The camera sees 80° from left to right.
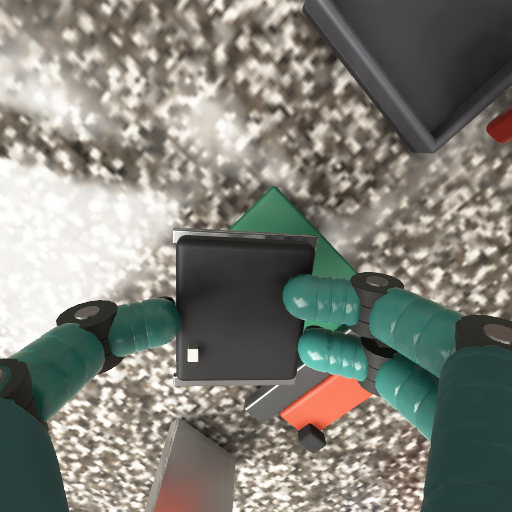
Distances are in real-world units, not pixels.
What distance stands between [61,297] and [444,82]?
24.4 centimetres

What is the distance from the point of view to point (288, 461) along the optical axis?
0.791ft

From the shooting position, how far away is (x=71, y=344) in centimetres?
8.7

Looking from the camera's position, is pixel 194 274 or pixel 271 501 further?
pixel 271 501

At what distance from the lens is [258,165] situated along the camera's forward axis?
164mm

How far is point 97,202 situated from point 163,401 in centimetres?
14.6

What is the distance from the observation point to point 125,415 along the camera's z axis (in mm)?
224

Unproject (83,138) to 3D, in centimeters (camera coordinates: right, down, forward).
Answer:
(-9.1, -6.2, 15.9)

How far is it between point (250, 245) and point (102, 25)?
0.131 meters

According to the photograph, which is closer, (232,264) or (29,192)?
(232,264)

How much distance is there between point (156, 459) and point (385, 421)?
181 mm

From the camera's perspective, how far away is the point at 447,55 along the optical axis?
5.59 inches

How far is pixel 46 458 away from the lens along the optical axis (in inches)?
2.29

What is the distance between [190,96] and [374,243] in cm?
12.9

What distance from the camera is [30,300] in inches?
7.54

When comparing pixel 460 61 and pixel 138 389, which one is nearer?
pixel 460 61

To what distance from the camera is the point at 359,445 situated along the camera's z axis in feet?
0.772

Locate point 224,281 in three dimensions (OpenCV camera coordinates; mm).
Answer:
(-11, 9, 108)

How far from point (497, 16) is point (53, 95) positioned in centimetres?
21.3

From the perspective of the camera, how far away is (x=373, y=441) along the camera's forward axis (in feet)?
0.767

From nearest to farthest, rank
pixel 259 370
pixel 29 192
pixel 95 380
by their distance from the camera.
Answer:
pixel 259 370
pixel 29 192
pixel 95 380

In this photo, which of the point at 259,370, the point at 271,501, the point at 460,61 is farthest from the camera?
the point at 271,501

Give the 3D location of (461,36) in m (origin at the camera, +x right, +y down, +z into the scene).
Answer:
(0.095, -0.101, 0.139)
